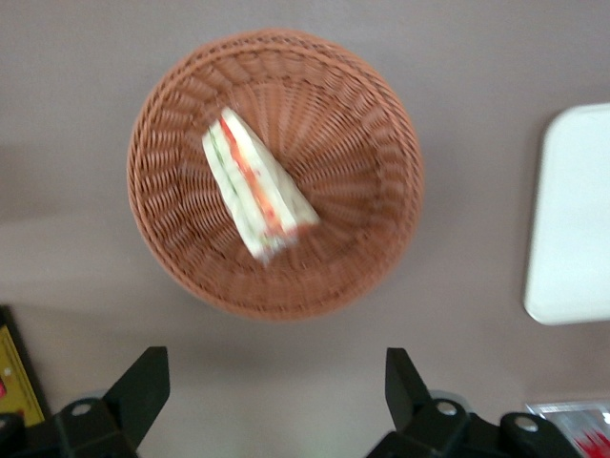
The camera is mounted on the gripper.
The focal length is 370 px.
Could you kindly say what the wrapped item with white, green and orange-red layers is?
A wrapped sandwich

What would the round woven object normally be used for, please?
Holding or serving items

distance from camera to the sandwich at (x=255, y=186)? Use inches. Round it. Tell me briefly.
13in from the camera.

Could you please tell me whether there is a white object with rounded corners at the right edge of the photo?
Yes, there is a white object with rounded corners at the right edge.

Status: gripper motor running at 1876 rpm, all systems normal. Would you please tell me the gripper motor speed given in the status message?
The gripper motor is running at 1876 rpm.

